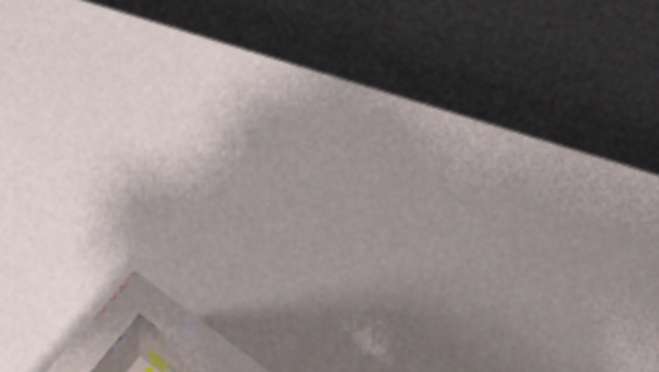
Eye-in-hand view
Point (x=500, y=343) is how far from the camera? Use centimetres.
Measured from the camera, point (x=500, y=343) is 25.9 centimetres away.
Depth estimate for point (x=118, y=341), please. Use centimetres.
The estimated depth of point (x=118, y=341) from the camera is 19.6 centimetres.
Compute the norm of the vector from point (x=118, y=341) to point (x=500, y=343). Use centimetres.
Point (x=118, y=341) and point (x=500, y=343) are 11.1 centimetres apart.
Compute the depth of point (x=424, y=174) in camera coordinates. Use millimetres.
In this image, the depth of point (x=424, y=174) is roughly 274 millimetres.
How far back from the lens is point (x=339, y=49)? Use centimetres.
Along the camera's viewing axis, point (x=339, y=49) is 56.8 centimetres out.
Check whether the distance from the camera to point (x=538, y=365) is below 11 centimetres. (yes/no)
no
